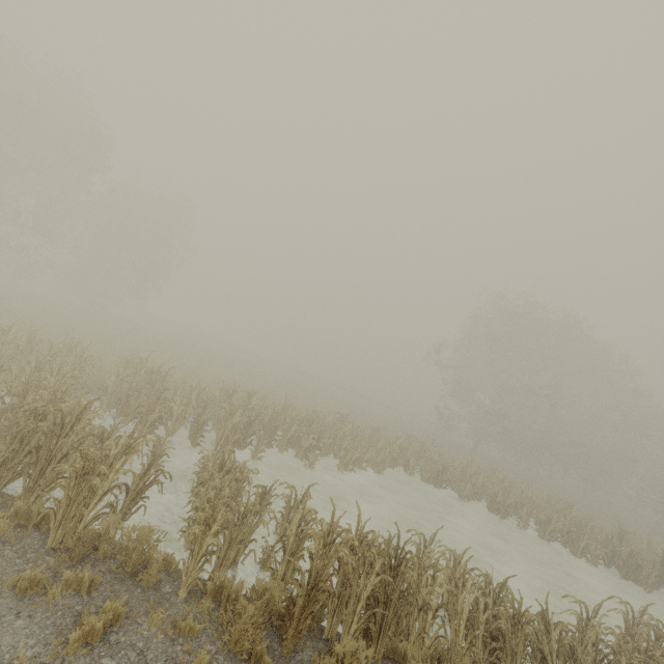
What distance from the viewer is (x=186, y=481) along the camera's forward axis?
9.72 m

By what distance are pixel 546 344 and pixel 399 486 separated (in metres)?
24.5

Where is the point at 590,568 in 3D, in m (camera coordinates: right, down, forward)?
(11.77, 10.74, 15.10)

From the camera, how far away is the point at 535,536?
56.2 feet

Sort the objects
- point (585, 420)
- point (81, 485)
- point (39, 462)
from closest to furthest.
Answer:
1. point (81, 485)
2. point (39, 462)
3. point (585, 420)

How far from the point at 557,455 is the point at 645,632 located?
97.5ft

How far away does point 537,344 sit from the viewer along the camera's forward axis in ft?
108

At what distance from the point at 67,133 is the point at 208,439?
105 feet

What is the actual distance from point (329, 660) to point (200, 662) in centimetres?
176

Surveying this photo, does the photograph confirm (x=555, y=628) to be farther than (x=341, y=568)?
Yes

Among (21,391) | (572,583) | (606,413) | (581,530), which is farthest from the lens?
(606,413)

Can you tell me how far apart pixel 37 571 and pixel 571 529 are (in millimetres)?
20247

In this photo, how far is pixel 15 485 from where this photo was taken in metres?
6.89

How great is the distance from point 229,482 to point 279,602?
3570 millimetres

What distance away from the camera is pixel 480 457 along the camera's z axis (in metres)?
33.8

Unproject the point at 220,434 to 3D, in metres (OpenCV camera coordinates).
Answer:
(-4.16, 3.81, 12.39)

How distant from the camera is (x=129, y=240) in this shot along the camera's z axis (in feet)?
106

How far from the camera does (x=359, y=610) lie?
556 centimetres

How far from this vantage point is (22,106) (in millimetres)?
23641

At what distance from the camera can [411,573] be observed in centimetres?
559

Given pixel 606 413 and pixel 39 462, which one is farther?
pixel 606 413

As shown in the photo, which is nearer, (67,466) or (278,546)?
(67,466)
